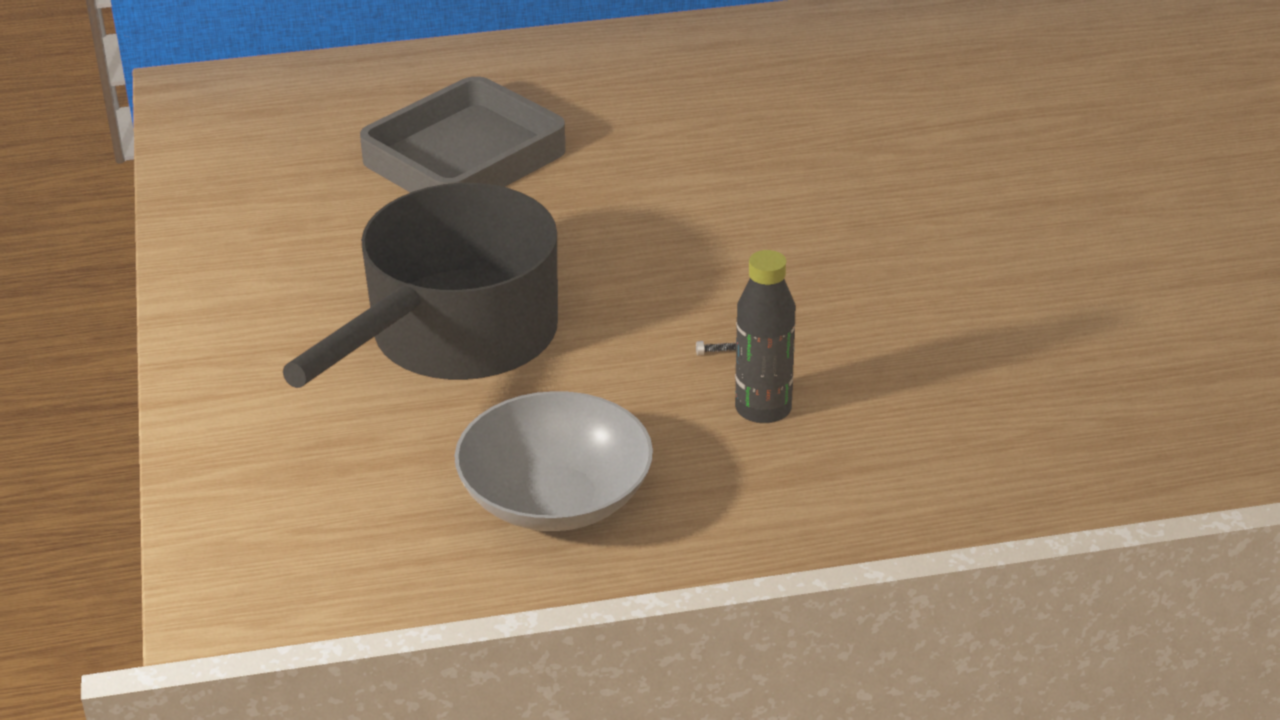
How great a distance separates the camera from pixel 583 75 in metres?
2.284

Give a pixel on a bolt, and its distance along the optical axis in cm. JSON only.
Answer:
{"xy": [714, 347], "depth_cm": 188.8}

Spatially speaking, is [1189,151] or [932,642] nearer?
[932,642]

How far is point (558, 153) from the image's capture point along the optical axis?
2.150 m

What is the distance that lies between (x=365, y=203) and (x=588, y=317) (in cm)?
29.1

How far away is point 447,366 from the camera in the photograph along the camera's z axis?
1.859m

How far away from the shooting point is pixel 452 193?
1.945m

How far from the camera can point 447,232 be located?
196.8 cm

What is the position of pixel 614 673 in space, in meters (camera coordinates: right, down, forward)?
(-0.016, 0.200, 1.377)

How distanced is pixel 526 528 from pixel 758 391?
241mm

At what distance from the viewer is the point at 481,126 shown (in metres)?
2.198

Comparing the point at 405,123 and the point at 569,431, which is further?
the point at 405,123

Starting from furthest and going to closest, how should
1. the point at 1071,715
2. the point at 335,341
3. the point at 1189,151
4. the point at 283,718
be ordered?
the point at 1189,151
the point at 335,341
the point at 1071,715
the point at 283,718

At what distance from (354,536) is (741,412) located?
344 mm

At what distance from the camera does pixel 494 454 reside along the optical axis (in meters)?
1.760

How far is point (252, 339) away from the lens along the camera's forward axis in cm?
191.8

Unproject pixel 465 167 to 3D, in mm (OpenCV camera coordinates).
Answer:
(-172, -190, 2136)

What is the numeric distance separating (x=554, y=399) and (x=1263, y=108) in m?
0.881

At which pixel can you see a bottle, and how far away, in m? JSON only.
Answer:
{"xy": [765, 341], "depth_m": 1.763}
